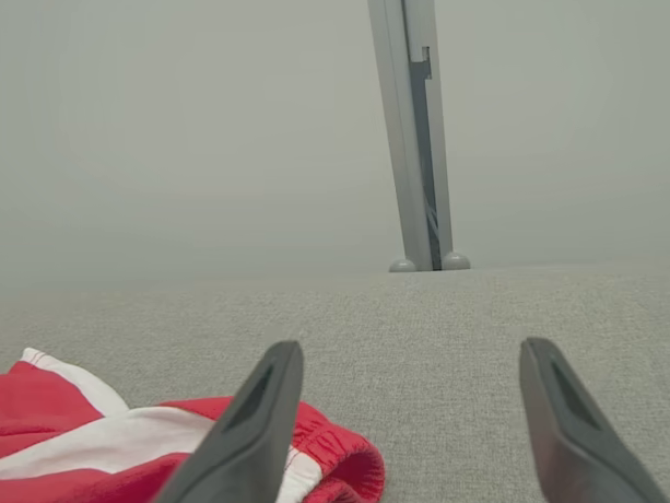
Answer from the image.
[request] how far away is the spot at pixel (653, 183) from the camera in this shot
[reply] Estimated at 63.0 centimetres.
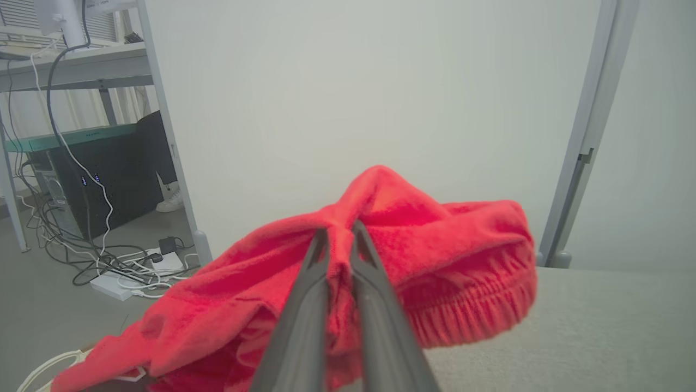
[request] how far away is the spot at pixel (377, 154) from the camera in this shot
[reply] Estimated at 66.2 centimetres.
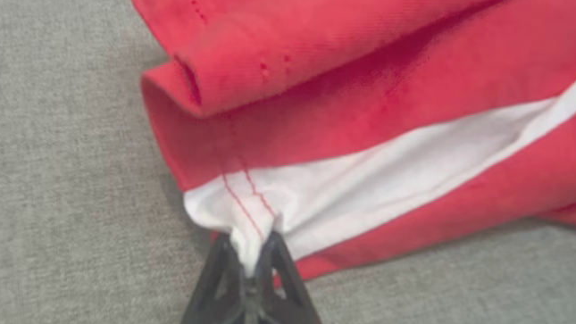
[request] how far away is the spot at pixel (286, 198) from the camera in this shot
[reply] Estimated at 10.8 centimetres.
